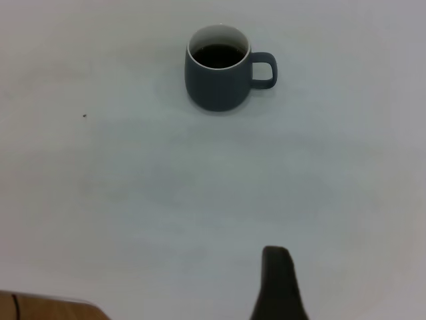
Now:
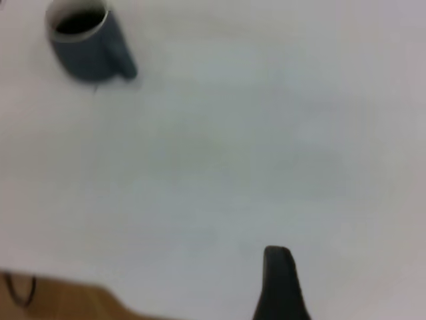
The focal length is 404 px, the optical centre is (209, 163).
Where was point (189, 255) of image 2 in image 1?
[177, 272]
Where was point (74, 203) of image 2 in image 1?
[61, 222]
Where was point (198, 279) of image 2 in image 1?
[186, 296]
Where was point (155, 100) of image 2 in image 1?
[142, 121]
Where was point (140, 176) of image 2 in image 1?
[127, 195]
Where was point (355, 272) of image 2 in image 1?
[342, 285]
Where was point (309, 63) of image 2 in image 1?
[291, 86]
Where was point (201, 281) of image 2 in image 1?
[189, 298]
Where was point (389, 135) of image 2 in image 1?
[369, 152]
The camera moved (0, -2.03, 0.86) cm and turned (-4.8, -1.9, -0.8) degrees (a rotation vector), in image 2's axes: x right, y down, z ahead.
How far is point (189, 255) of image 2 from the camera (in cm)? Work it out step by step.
In image 1: (177, 272)
Lens distortion: small
Corrected for the turn = (177, 272) rotated by (4.8, 1.9, 0.8) degrees = (190, 236)
Disparity in y = 236 - 255 = -19 px
Pixels from centre = 236 - 163 = 73 px
Depth = (focal length * move down - pixels from centre * move ahead) / disparity = (404 * (-2.03) - 73 * 0.86) / (-19) = (-820.12 - 62.78) / (-19) = -882.9 / (-19) = 46.5 cm
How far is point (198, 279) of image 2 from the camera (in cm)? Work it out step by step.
In image 1: (186, 296)
Lens distortion: small
Corrected for the turn = (186, 296) rotated by (4.8, 1.9, 0.8) degrees = (198, 259)
Disparity in y = 259 - 279 = -20 px
Pixels from centre = 259 - 163 = 96 px
Depth = (focal length * move down - pixels from centre * move ahead) / disparity = (404 * (-2.03) - 96 * 0.86) / (-20) = (-820.12 - 82.56) / (-20) = -902.68 / (-20) = 45.1 cm
